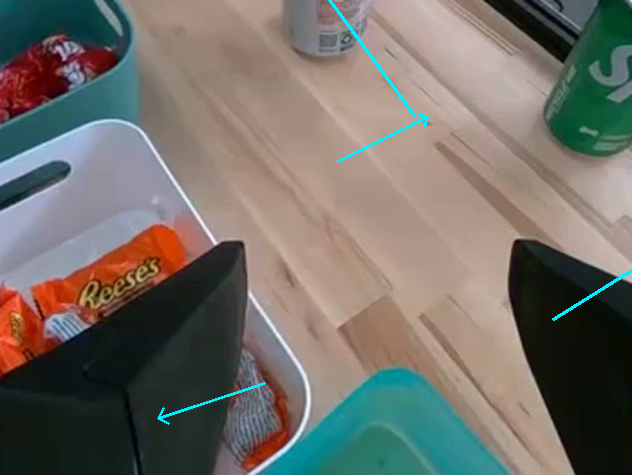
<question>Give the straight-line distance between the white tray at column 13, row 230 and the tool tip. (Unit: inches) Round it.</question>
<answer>11</answer>
